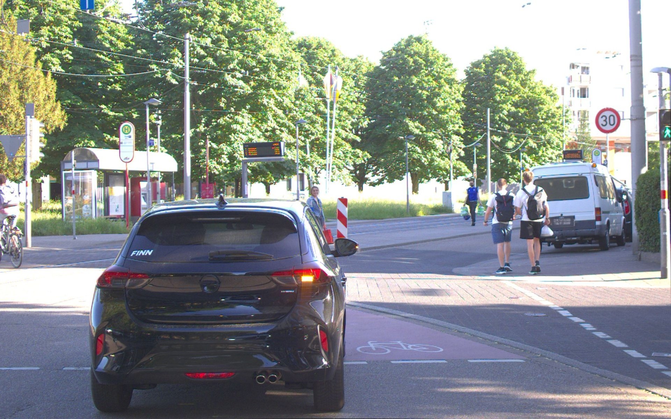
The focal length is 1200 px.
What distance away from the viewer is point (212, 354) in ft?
24.0

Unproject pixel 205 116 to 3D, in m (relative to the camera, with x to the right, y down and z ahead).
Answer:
(-6.60, -4.57, 61.70)

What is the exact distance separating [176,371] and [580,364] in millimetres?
4403

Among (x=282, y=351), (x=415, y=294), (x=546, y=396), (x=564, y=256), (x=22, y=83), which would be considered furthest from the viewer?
(x=22, y=83)

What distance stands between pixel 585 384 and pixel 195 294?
3.58m

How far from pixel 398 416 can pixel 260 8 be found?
53.6 metres

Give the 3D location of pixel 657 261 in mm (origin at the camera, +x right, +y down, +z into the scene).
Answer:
(6445, 1111, 23786)

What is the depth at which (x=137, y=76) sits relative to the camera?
5950cm

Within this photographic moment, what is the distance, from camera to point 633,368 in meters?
10.2

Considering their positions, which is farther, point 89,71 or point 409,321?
point 89,71

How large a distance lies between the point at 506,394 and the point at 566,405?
631 mm

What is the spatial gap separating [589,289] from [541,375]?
9.07 meters

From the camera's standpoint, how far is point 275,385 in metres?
7.60

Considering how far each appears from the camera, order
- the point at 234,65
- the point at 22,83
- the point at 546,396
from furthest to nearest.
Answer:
1. the point at 234,65
2. the point at 22,83
3. the point at 546,396

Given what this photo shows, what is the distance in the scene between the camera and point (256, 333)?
7356 millimetres

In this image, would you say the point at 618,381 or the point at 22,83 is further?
the point at 22,83

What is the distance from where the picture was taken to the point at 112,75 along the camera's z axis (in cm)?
5938

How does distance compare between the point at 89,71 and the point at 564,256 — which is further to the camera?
the point at 89,71

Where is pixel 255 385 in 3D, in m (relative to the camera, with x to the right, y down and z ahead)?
(-0.48, 1.09, 7.31)

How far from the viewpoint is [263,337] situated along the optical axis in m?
7.38

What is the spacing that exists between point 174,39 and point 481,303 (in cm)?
4420

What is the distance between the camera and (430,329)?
12.9m

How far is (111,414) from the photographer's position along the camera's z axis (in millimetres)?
7550
